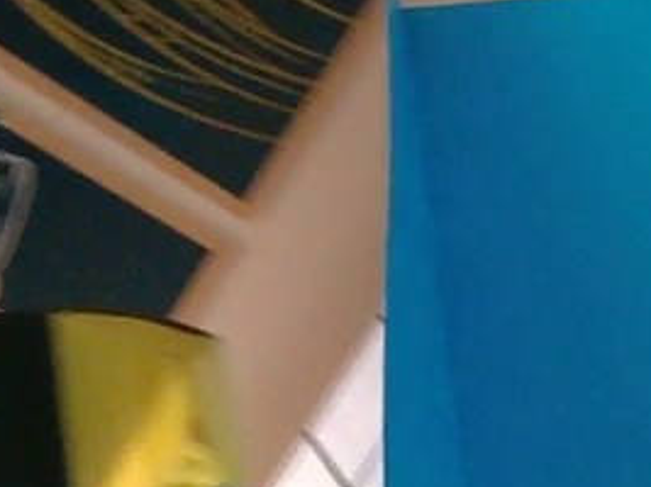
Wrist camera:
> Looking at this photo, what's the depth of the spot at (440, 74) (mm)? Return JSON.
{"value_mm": 115}
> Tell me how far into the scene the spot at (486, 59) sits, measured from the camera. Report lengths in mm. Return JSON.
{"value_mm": 113}
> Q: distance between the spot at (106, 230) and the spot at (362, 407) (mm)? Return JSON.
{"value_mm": 224}
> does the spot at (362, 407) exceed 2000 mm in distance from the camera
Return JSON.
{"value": false}
